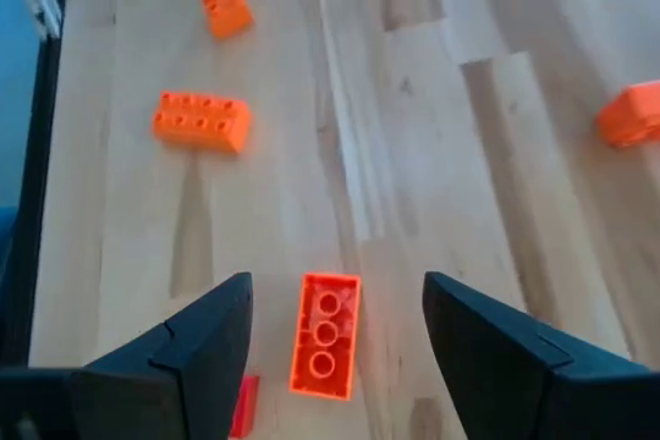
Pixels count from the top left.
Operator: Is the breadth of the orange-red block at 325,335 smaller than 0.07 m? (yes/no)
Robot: Yes
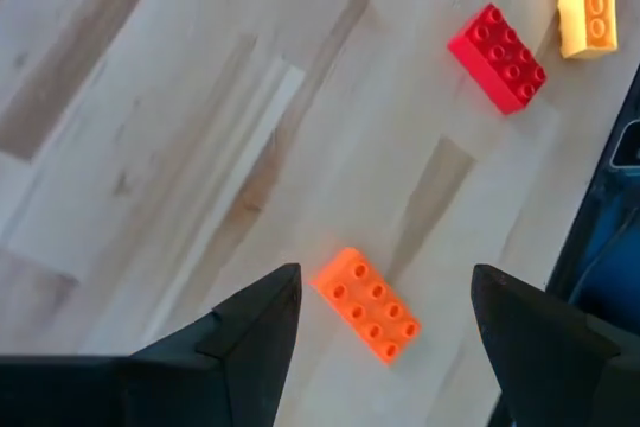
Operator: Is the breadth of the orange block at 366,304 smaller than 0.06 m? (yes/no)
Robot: Yes
